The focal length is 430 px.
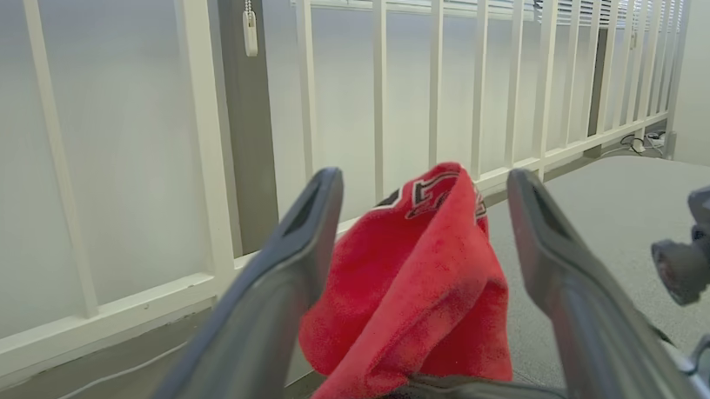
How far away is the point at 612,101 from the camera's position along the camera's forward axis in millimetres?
1904

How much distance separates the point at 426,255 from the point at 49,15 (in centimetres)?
88.9

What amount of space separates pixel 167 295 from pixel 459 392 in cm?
72.7

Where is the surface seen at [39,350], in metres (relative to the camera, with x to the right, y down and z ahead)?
(-0.438, 0.210, 0.656)

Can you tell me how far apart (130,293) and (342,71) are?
68.7cm

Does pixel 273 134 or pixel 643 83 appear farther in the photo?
pixel 643 83

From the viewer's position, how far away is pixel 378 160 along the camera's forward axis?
968mm

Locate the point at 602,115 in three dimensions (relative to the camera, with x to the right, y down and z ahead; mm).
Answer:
(1176, -398, 1875)

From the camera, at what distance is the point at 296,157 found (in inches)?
42.45

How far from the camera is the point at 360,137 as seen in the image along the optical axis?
1.178 metres

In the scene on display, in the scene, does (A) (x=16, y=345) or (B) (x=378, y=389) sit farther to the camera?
(A) (x=16, y=345)

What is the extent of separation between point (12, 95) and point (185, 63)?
323 millimetres

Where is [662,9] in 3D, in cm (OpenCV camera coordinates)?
(161.6, -99.6, 196.4)

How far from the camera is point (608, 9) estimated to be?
162.6 centimetres

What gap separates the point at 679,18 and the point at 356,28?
2.149 m

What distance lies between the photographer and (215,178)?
755 mm

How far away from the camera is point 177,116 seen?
926 millimetres

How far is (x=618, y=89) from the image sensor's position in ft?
6.244

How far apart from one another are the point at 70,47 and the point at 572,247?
0.936 m

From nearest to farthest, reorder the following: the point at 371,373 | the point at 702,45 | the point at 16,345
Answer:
the point at 371,373, the point at 16,345, the point at 702,45

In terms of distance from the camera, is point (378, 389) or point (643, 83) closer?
point (378, 389)

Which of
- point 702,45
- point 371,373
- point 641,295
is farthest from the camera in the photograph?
point 702,45

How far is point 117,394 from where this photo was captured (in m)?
0.804
